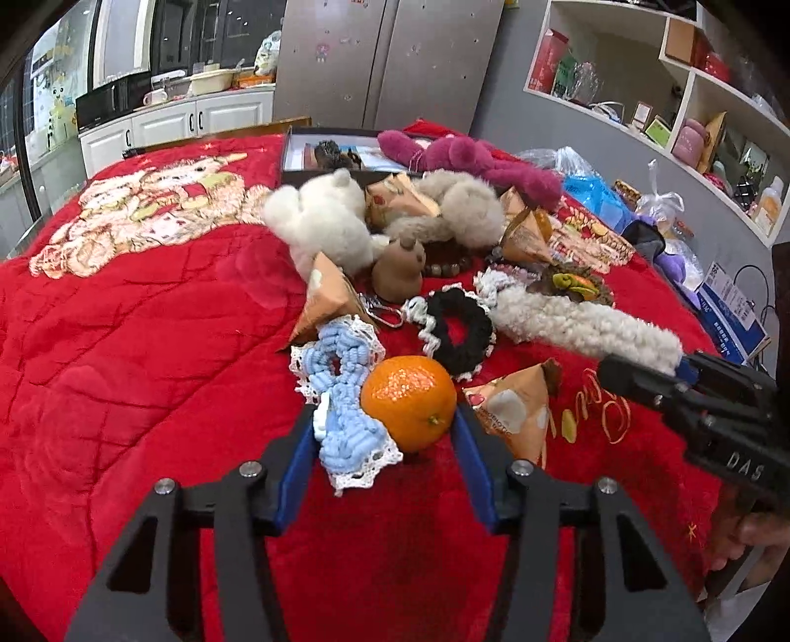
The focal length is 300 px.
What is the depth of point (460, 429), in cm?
10.5
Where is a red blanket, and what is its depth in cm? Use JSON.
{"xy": [148, 346], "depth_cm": 14.2}
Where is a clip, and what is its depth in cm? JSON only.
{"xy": [583, 326], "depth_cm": 13.4}
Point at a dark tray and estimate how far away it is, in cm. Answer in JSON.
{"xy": [336, 153], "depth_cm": 26.6}
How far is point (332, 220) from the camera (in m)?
0.170
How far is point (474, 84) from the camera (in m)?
1.001
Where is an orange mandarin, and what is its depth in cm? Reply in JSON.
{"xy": [409, 403], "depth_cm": 10.7}
